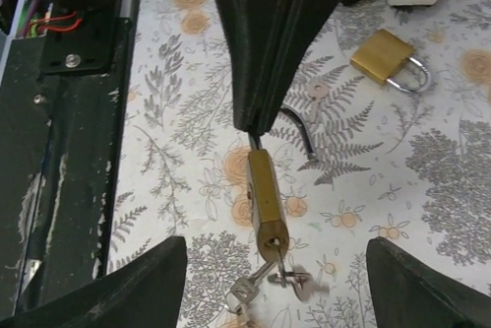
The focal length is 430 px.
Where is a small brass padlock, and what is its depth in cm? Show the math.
Location: (383, 56)
Endpoints: (363, 44), (428, 87)
Span in pixels = sqrt((428 - 363)**2 + (87 - 44)**2) = 78 px
Real span ~ 7.1 cm
Distance from the camera = focal length * real span / span in pixels = 430 * 7.1 / 78 = 39.1 cm
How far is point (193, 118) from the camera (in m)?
0.392
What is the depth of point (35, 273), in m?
0.342
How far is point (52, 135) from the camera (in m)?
0.392
